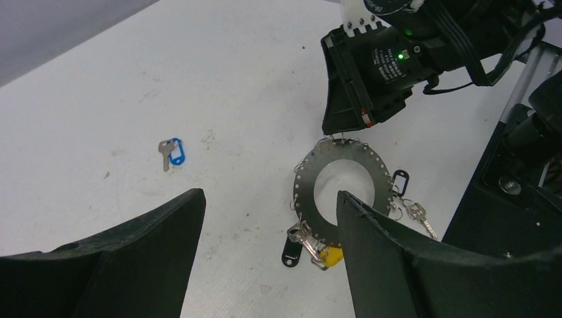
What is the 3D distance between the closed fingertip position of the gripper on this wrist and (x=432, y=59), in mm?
172

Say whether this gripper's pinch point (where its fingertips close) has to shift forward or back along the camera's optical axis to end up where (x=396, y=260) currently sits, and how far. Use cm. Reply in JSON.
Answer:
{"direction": "back", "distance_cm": 7.7}

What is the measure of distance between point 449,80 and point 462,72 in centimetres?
4.0

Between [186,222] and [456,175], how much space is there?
42.9 cm

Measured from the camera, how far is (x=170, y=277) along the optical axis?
10.4 centimetres

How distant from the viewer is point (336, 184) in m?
0.409

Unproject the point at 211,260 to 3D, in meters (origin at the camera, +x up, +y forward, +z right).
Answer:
(-0.121, 0.352, -0.083)

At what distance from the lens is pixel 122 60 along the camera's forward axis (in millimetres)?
526

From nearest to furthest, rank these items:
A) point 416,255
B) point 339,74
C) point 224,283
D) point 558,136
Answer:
point 416,255, point 339,74, point 224,283, point 558,136

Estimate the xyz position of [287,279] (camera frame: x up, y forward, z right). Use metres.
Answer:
(-0.141, 0.344, 0.010)

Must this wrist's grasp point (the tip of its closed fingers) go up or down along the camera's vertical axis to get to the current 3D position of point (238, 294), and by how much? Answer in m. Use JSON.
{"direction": "down", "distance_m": 0.137}

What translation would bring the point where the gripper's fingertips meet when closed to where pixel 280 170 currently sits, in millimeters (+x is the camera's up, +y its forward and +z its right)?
(5, 270, 6)

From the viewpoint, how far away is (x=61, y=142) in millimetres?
431

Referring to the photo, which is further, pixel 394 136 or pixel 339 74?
pixel 394 136

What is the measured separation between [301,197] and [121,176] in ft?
0.849

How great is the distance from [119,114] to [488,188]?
22.74 inches

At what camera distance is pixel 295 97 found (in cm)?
49.4

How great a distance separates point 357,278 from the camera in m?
0.108

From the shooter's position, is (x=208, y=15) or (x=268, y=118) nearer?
(x=268, y=118)

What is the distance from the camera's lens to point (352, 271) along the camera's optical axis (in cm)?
11.5

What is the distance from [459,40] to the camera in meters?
0.186

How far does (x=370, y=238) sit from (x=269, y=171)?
327 mm

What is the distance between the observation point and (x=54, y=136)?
0.437 meters

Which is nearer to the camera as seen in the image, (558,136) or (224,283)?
(224,283)

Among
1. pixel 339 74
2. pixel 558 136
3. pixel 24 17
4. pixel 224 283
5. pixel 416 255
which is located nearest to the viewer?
pixel 416 255

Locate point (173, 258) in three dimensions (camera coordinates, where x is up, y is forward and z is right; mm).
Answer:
(-36, 108, -40)

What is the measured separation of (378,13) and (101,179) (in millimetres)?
403
